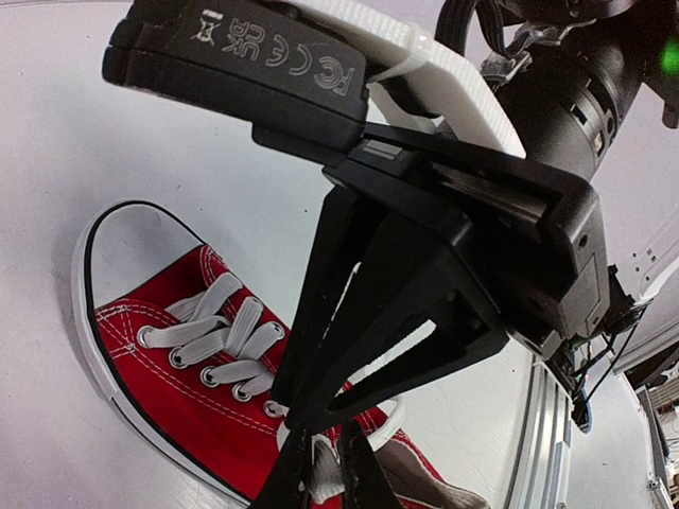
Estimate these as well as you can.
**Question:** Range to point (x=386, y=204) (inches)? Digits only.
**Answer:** 3.7

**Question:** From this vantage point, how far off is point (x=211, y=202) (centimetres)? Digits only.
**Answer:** 25.4

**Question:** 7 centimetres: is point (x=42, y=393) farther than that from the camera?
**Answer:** yes

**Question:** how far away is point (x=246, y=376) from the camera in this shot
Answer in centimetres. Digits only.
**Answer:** 14.8

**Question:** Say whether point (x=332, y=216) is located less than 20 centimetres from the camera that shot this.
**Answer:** yes

